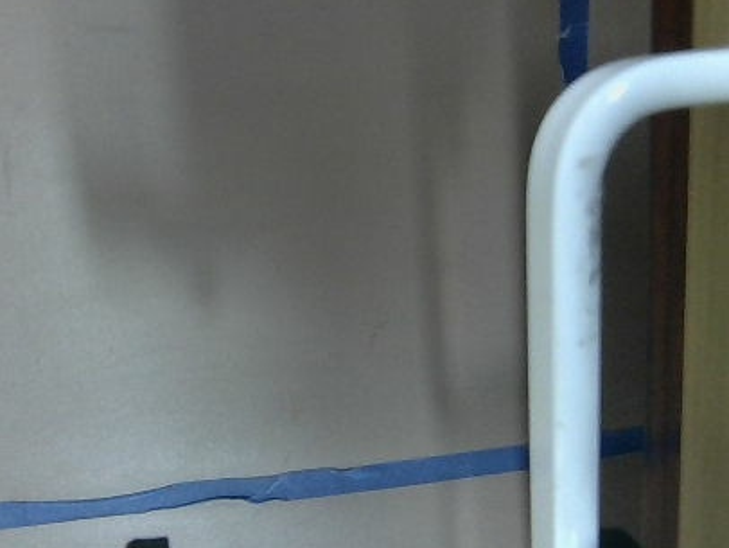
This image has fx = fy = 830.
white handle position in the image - (564, 374)
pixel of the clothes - Not found.
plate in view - NO.
